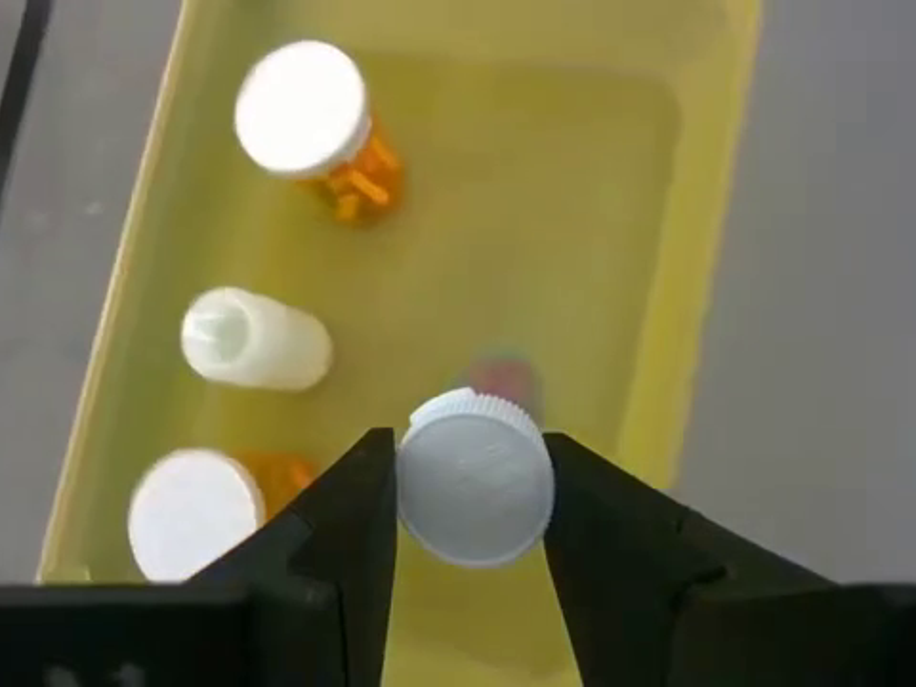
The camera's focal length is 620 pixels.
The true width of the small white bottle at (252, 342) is 3.6 cm.
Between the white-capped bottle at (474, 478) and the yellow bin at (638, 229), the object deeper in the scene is the yellow bin.
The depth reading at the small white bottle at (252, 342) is 21.5 cm.
